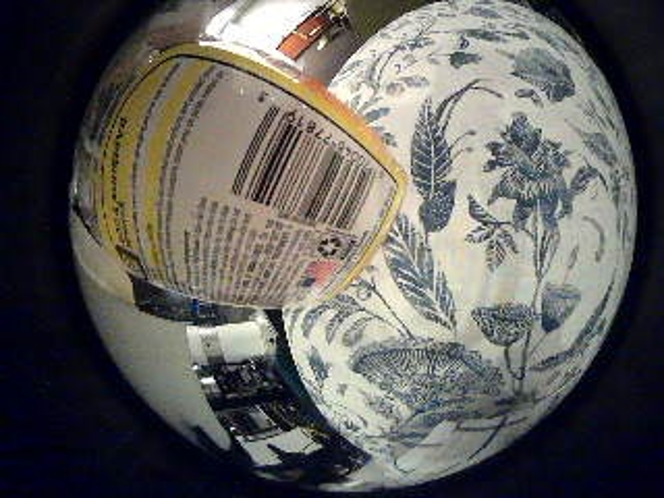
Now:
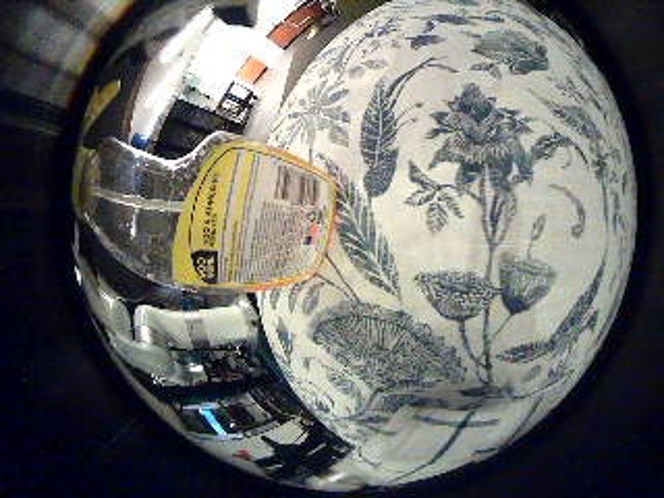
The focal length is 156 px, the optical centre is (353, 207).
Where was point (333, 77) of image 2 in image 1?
[367, 93]
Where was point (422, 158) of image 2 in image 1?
[481, 193]
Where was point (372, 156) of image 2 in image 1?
[427, 187]
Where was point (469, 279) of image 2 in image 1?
[519, 309]
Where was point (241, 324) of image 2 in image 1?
[259, 342]
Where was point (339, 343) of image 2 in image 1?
[385, 374]
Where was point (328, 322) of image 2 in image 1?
[375, 355]
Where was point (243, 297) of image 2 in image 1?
[261, 313]
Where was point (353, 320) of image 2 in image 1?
[404, 353]
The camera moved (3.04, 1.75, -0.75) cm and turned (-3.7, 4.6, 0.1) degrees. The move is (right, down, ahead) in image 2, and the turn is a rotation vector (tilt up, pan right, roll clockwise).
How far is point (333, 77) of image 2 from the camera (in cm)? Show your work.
Same point in image 1: (367, 93)
Lens distortion: too large to triangulate
Estimated depth ≈ 16.3 cm
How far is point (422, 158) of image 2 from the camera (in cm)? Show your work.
Same point in image 1: (481, 193)
Lens distortion: too large to triangulate
Estimated depth ≈ 9.6 cm
